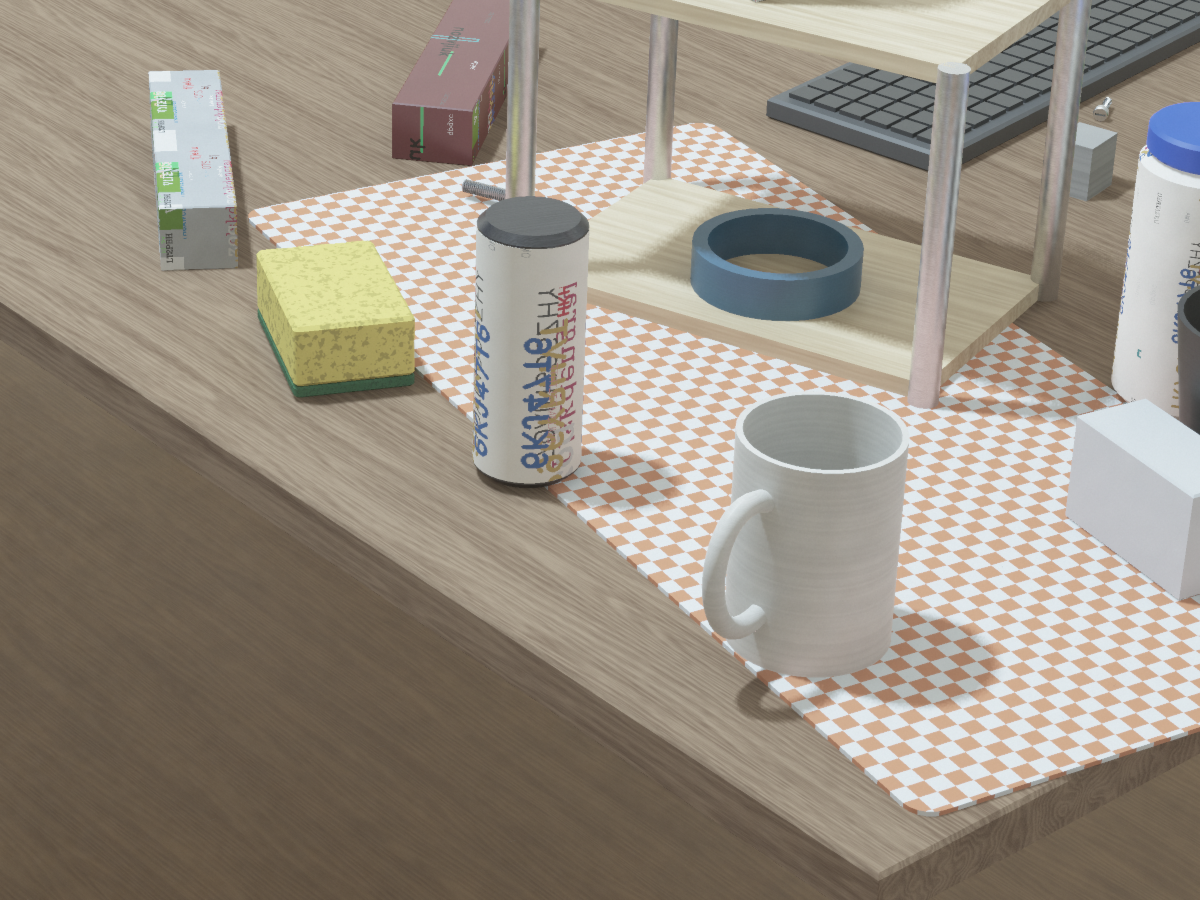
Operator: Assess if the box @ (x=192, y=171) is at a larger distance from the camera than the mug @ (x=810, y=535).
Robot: Yes
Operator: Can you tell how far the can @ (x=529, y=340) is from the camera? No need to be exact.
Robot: 1.5 m from the camera.
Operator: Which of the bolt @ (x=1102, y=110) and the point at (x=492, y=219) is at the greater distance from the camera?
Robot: Farther: the bolt @ (x=1102, y=110)
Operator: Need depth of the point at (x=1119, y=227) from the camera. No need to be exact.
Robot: The depth is 1.8 m.
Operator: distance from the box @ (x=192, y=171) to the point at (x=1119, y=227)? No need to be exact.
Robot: Looks like 0.5 m.
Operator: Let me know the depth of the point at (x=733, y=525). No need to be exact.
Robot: Approximately 1.3 m.
